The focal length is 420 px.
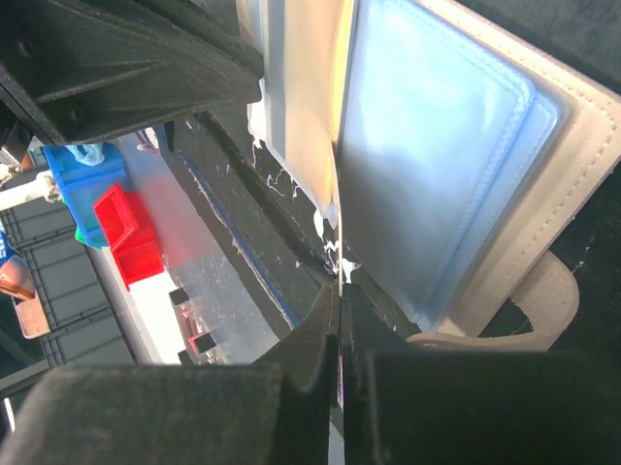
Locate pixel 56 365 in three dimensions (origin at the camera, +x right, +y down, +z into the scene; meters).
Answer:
(-1.267, 0.671, 2.209)

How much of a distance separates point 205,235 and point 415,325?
1.088 feet

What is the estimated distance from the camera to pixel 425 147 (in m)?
0.11

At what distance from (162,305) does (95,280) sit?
408 mm

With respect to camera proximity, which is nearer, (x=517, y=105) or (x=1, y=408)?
(x=517, y=105)

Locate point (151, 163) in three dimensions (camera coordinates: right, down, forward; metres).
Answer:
(-0.202, -0.089, 0.559)

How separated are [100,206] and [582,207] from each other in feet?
2.84

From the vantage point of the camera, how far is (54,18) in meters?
0.14

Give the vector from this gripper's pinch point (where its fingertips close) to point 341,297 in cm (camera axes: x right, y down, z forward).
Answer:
(0.3, 0.0, -2.6)

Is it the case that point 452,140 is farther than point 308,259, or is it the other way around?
point 308,259

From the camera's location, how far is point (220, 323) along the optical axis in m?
0.59

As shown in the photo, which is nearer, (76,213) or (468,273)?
(468,273)

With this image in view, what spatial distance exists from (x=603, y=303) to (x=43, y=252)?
2899 mm

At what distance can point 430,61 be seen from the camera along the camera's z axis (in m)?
0.10

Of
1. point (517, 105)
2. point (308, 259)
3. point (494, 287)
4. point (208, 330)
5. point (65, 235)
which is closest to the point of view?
point (517, 105)

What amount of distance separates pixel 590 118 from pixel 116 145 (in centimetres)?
83.2

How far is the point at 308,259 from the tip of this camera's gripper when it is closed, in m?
0.10

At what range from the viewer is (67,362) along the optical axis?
2222 mm

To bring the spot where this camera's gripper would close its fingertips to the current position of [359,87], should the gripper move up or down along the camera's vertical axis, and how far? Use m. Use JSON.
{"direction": "up", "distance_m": 0.064}

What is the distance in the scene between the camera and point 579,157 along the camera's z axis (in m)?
0.08

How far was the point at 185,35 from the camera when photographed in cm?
15.7

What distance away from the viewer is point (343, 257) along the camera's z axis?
0.614ft

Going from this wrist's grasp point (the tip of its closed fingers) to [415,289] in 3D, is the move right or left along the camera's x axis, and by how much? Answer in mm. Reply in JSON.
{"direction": "right", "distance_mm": 31}

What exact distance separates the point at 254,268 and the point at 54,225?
2700 mm

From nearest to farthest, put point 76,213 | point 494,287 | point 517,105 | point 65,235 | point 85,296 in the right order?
point 517,105 < point 494,287 < point 76,213 < point 85,296 < point 65,235

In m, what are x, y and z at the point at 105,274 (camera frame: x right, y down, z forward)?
(-1.154, 0.240, 2.482)

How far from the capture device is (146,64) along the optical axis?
0.16 meters
